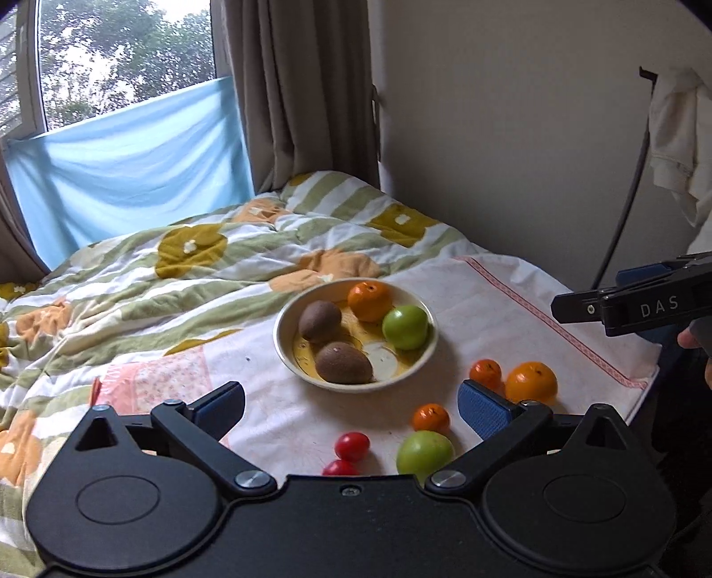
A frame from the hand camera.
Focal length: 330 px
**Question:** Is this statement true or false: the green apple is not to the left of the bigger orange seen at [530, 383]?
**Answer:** false

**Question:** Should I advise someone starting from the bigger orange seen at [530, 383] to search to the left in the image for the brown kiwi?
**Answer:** yes

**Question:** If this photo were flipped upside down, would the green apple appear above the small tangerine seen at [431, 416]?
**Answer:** no

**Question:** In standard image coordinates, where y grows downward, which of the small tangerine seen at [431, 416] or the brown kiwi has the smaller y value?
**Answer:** the brown kiwi

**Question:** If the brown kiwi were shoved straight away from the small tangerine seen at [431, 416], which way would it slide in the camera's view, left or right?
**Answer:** left

